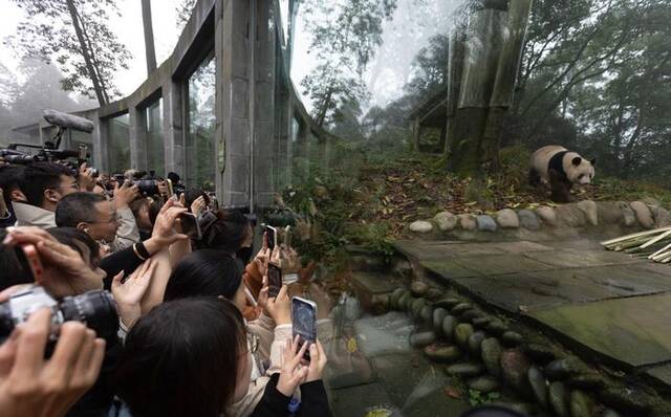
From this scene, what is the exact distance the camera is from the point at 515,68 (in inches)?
192

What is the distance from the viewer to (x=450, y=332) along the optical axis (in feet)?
8.21

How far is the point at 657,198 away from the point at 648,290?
10.8ft

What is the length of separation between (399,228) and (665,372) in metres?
2.81

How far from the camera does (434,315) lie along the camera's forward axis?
8.78ft

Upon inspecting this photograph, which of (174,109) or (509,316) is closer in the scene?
(509,316)

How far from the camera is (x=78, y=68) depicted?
1402 centimetres

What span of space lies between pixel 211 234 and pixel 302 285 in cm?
124

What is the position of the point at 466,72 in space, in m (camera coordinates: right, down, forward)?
(1.93, -2.01, 5.24)

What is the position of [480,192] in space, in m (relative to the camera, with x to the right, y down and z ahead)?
(2.02, -0.23, 4.93)

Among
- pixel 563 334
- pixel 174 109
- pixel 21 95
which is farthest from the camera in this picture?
pixel 21 95

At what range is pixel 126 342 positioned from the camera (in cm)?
95

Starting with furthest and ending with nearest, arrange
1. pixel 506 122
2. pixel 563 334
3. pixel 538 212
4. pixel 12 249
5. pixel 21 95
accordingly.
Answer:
1. pixel 21 95
2. pixel 506 122
3. pixel 538 212
4. pixel 563 334
5. pixel 12 249

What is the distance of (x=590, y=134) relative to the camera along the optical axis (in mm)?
4914

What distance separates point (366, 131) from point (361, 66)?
97 cm

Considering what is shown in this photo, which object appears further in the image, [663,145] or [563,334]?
[663,145]

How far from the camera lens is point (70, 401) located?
641 mm

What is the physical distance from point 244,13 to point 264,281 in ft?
14.3

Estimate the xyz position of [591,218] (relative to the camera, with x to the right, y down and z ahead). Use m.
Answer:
(3.40, 0.13, 4.70)

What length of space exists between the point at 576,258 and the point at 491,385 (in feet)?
7.40

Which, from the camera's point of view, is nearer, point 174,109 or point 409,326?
point 409,326

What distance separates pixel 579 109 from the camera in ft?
15.4

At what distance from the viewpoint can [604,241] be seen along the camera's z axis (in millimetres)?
4469
